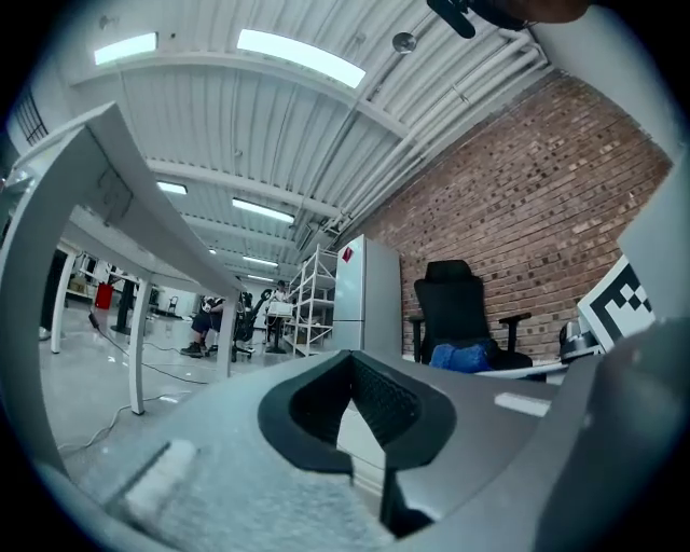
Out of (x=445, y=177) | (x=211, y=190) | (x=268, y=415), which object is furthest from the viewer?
(x=211, y=190)

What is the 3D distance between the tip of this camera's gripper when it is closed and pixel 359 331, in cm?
126.2

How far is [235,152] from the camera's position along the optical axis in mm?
1848

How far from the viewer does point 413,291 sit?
5.274ft

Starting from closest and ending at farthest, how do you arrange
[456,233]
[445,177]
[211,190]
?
1. [456,233]
2. [445,177]
3. [211,190]

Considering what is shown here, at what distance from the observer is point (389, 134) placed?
170.2cm

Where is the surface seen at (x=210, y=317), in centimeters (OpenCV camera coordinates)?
(-173.5, 58.8, 166.2)

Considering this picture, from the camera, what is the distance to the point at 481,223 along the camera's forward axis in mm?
1086

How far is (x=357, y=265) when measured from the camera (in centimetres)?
153.3

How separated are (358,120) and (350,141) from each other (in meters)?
0.322

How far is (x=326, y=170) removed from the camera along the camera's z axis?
7.692ft

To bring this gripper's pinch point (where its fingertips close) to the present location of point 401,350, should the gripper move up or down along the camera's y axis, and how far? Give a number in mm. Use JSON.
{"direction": "down", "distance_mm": 743}

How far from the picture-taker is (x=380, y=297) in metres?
1.499

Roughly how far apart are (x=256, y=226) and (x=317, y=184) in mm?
2198

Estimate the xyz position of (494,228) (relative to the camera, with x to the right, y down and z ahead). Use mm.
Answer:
(1119, -330, 986)

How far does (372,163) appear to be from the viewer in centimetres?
216.3

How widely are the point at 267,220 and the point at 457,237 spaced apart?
3.771 m

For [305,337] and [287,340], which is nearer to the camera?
[305,337]

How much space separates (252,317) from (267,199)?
7.369 feet

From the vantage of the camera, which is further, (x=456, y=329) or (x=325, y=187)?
(x=325, y=187)

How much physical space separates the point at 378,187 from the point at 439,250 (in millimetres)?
1269

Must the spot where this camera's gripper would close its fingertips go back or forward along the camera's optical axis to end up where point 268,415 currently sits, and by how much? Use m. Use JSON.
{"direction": "back", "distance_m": 0.059}

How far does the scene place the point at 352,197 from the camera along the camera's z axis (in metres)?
2.868

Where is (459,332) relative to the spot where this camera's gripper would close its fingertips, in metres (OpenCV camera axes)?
(0.694, 0.336, 0.768)

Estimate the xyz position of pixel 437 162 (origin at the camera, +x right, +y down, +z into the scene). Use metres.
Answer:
(1.044, -1.283, 1.574)

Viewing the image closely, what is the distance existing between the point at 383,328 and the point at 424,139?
202.8 cm

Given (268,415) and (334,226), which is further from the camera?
(334,226)
